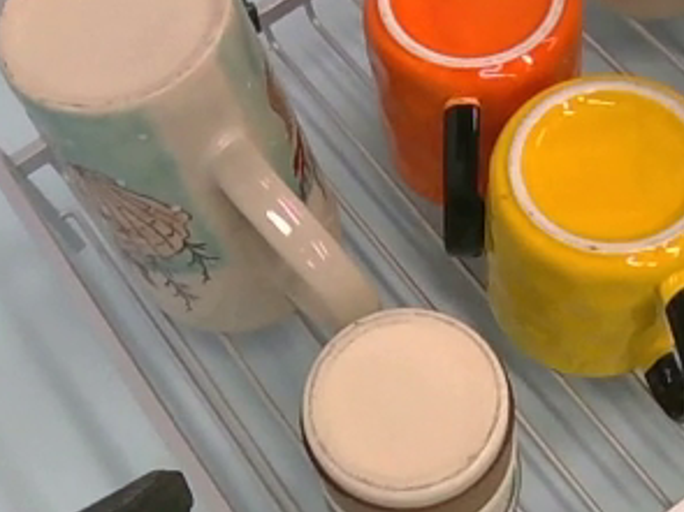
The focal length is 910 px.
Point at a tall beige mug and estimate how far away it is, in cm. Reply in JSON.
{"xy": [163, 110], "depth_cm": 26.8}
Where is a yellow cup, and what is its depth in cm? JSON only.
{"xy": [608, 216], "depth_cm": 30.0}
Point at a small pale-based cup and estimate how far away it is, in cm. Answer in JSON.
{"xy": [406, 436], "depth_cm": 27.6}
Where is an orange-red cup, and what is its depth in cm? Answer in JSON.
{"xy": [471, 35], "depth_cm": 33.2}
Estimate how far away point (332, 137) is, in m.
0.47
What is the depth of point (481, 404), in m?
0.28
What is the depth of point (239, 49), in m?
0.28
